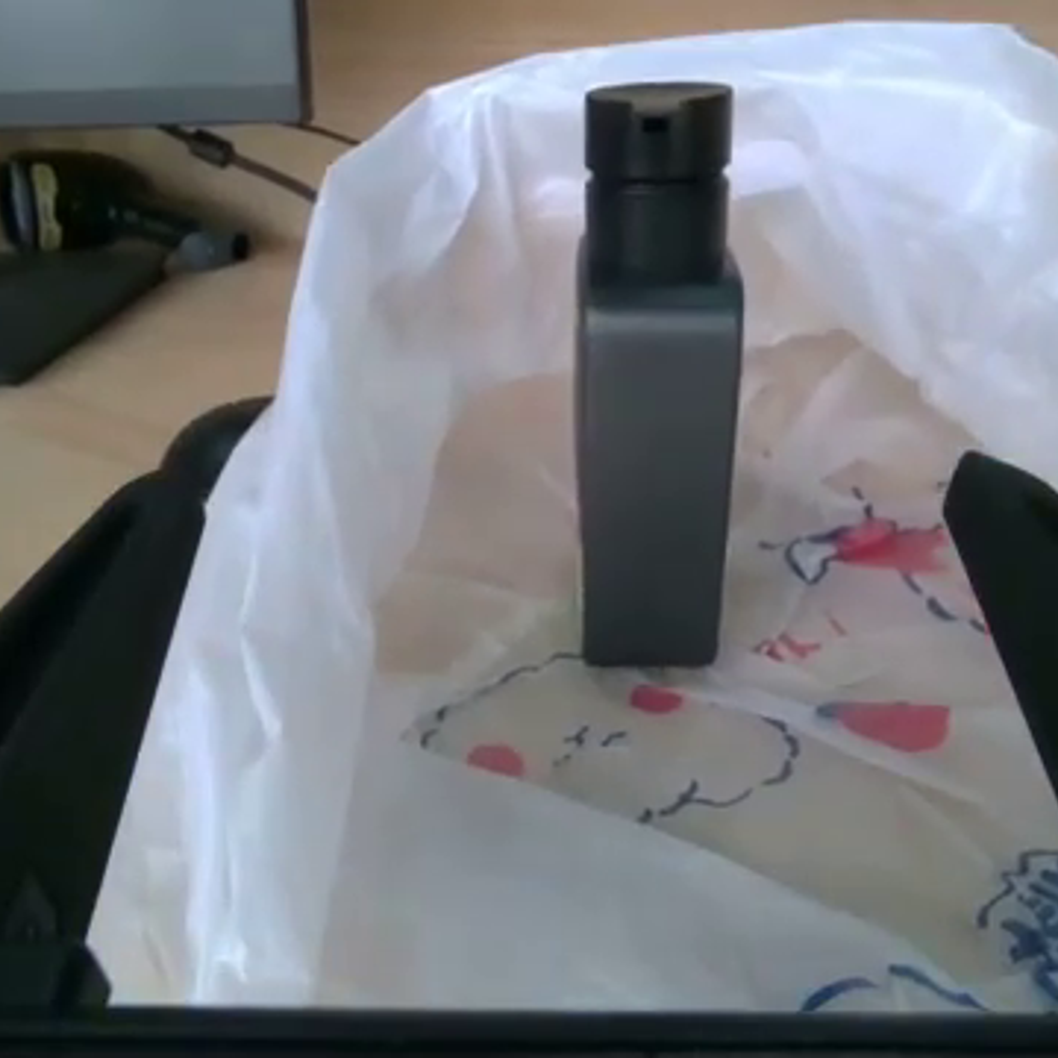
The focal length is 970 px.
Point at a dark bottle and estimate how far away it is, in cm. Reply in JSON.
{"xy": [662, 289], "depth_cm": 22.5}
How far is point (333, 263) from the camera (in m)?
0.27
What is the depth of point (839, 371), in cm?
34.7
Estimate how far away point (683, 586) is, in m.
0.26
